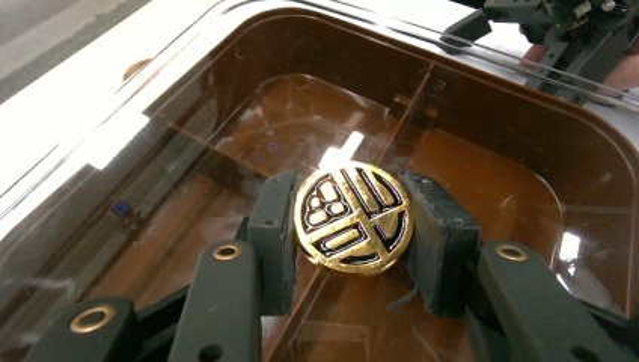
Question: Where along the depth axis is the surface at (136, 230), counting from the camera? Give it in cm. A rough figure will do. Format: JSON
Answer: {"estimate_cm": 21}

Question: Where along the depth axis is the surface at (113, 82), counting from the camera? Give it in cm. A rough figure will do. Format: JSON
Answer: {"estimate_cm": 31}

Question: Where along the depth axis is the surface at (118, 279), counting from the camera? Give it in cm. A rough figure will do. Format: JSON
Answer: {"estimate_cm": 19}

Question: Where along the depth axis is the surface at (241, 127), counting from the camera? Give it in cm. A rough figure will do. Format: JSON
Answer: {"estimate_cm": 25}

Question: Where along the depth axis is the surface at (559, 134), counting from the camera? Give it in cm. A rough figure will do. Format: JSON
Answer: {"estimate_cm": 20}

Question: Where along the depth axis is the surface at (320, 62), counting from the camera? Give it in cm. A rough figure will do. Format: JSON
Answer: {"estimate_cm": 26}

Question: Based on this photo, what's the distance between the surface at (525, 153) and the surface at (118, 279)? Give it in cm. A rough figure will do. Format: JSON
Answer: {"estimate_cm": 28}

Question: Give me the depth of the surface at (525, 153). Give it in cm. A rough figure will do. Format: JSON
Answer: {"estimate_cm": 23}

